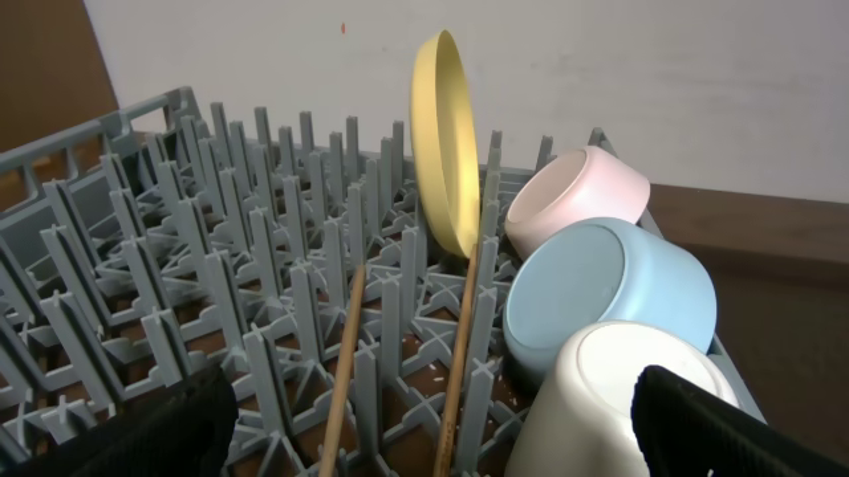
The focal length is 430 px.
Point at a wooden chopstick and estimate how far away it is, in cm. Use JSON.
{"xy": [449, 444], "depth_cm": 22.7}
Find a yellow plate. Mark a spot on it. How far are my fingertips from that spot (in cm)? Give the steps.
Where the fingertips would meet: pixel (423, 391), depth ≈ 9.5 cm
Yellow plate: pixel (438, 186), depth ≈ 28.4 cm
Ahead = object depth − fingertip depth = 28.4 − 9.5 = 18.9 cm
Right of the fingertips ≈ 0.8 cm
Down from the fingertips ≈ -6.9 cm
Total distance = √(ahead² + right² + down²) = √(18.9² + 0.8² + (-6.9)²) = 20.1 cm
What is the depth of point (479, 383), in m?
0.190
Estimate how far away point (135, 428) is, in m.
0.065
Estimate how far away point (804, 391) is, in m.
0.302
